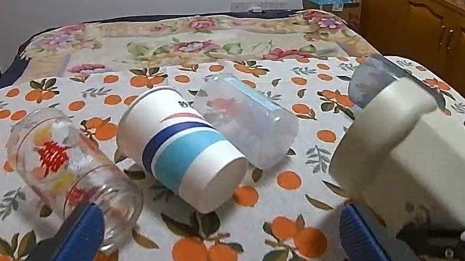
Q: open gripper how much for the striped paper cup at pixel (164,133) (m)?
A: 0.055 m
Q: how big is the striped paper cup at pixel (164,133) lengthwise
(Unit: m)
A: 0.098 m.
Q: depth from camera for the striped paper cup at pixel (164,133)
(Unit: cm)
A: 22.6 cm.
